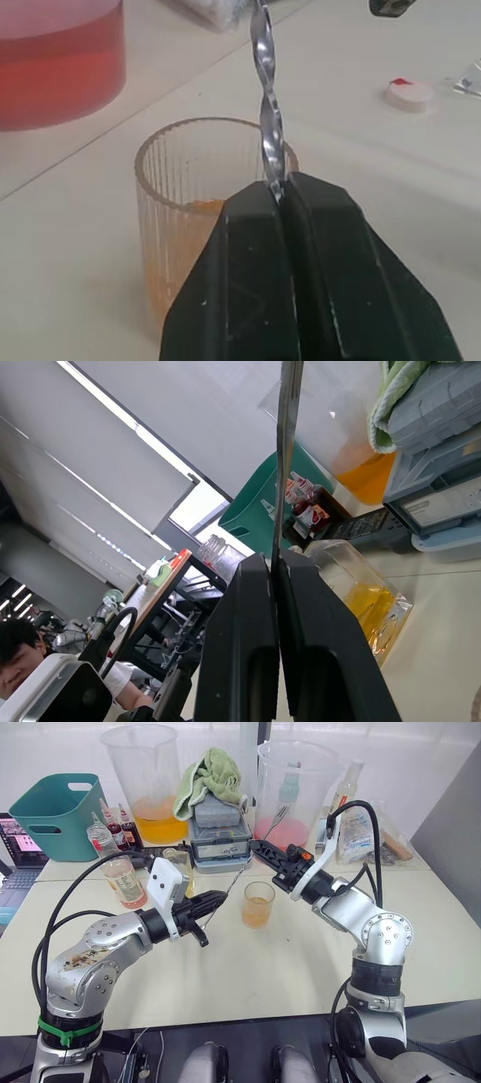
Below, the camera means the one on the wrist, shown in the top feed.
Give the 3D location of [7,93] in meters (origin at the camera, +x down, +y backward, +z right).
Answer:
(-0.061, -0.371, -0.165)

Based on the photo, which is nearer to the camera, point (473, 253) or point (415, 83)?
point (473, 253)

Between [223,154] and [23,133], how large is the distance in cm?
20.7

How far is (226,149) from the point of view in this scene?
0.836 ft

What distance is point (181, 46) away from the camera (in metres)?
0.515

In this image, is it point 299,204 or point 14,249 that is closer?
point 299,204

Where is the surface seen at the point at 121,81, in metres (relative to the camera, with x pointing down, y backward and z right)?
(-0.083, -0.443, -0.101)

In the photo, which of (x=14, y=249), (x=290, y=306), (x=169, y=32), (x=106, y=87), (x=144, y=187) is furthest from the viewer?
(x=169, y=32)

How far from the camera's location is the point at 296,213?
78mm

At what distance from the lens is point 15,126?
0.387 metres

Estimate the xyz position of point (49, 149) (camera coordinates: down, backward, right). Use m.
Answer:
(-0.022, -0.380, -0.138)

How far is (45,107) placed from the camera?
15.21 inches

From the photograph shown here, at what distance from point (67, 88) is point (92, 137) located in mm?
40

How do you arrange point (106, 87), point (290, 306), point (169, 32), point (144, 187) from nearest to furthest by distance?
point (290, 306), point (144, 187), point (106, 87), point (169, 32)

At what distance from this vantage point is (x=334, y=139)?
0.402 metres

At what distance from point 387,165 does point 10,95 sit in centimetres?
27.0

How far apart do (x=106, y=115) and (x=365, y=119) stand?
206 mm

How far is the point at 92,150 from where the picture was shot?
38.3 centimetres

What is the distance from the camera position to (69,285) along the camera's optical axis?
28.8 cm

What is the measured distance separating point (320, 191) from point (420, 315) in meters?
0.024

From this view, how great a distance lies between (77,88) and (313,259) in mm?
360

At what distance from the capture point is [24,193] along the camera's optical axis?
0.343 meters
